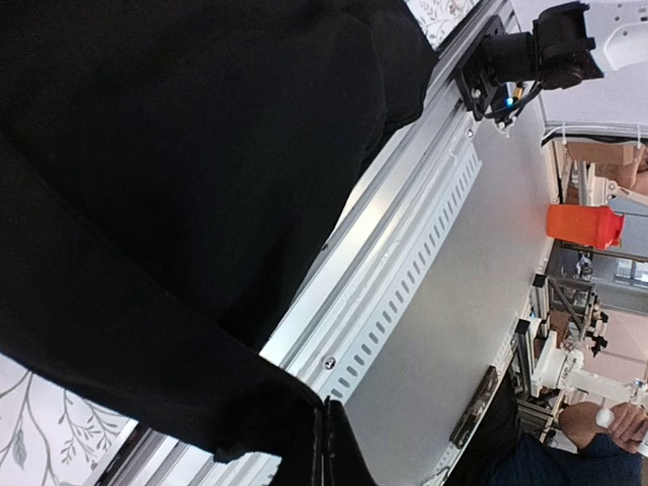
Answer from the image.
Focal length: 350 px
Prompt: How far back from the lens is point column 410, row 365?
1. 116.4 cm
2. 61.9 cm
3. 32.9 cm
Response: 3

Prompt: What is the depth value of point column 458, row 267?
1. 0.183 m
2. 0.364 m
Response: 2

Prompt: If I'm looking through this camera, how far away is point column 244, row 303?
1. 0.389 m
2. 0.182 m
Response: 2

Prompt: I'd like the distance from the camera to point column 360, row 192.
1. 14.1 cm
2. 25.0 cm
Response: 2

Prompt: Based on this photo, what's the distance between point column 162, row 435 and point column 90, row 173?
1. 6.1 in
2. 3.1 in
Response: 1

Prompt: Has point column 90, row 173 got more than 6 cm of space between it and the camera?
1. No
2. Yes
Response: 2

